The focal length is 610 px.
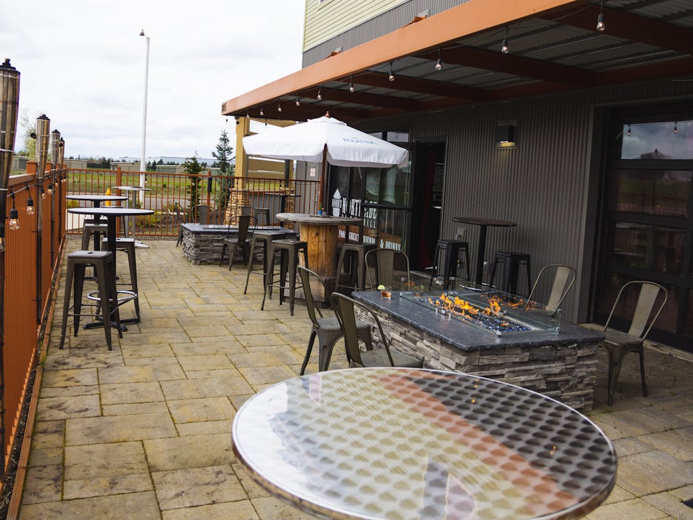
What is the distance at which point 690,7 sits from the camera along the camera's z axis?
4.13 meters

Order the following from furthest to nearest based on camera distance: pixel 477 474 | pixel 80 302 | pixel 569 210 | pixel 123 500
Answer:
pixel 569 210, pixel 80 302, pixel 123 500, pixel 477 474

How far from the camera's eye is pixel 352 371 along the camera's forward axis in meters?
2.46

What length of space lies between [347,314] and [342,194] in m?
8.65

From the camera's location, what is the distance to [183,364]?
4619 mm

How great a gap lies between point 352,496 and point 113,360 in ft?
11.9

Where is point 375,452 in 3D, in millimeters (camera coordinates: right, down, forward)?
(80, 535, 1708)

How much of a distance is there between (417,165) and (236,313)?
4503 mm

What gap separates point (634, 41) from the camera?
15.3 feet

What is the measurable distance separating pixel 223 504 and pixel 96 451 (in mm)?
850

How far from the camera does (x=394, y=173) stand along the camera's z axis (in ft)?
33.3

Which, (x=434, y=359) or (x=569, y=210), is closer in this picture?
(x=434, y=359)

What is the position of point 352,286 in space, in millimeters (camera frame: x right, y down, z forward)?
(76, 309, 7039)

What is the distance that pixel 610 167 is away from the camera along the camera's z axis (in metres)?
6.39

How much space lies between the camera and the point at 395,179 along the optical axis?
33.2 feet

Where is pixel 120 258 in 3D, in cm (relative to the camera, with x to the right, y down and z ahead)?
(-356, -3, 975)

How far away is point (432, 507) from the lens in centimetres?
140

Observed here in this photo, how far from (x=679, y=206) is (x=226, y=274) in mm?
5841

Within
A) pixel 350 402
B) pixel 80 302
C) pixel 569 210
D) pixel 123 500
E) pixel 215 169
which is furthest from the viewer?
pixel 215 169

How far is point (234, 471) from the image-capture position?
2988mm

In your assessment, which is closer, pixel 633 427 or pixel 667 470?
pixel 667 470

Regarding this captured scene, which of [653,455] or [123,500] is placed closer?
[123,500]

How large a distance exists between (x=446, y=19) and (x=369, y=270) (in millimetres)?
2326
